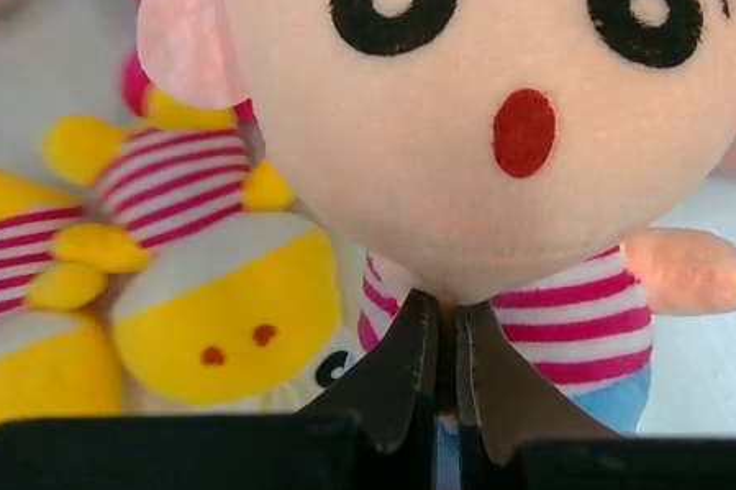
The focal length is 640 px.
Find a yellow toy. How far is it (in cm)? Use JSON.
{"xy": [227, 315], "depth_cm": 31.2}
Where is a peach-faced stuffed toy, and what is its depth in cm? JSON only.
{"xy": [499, 40], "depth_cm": 10.5}
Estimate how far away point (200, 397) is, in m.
0.325
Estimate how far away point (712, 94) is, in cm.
11.0
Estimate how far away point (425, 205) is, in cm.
10.9
